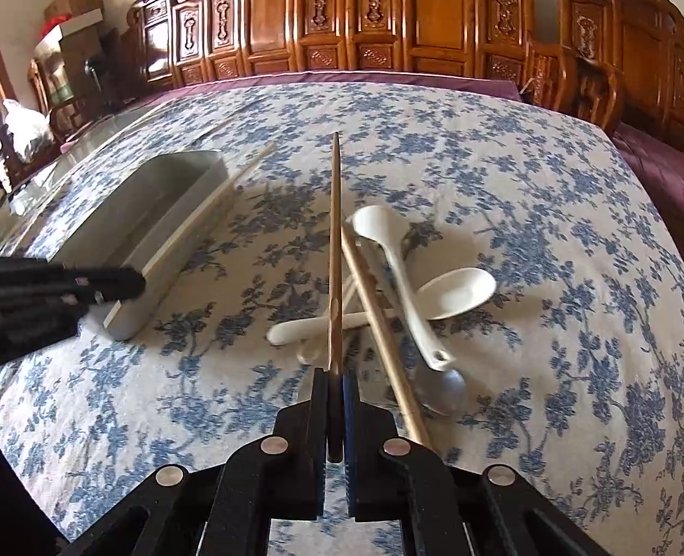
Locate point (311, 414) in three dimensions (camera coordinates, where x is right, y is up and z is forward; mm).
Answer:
(-9, -40, 93)

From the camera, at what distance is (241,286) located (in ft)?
0.849

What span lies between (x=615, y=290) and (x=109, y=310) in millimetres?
415

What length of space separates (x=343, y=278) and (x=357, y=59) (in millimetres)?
1222

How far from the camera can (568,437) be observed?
15.4cm

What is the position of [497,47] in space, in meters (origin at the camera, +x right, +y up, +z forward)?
(0.560, 0.838, 0.901)

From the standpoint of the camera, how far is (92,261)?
0.283 metres

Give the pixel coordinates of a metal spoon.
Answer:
(440,391)

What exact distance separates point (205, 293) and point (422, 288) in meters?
0.169

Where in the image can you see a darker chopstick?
(335,235)

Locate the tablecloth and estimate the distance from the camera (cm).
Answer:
[555, 235], 27.2 cm

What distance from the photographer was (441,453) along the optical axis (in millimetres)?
162

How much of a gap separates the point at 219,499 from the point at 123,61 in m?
2.290

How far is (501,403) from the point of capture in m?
0.178

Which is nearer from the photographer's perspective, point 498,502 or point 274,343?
point 498,502

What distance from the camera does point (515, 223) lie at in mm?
286

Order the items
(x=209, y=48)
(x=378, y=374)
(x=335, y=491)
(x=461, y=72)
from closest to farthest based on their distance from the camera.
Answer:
(x=335, y=491)
(x=378, y=374)
(x=461, y=72)
(x=209, y=48)

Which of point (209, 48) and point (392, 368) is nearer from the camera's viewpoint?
point (392, 368)

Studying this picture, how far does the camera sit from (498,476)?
6.4cm

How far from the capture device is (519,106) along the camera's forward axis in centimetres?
51.7
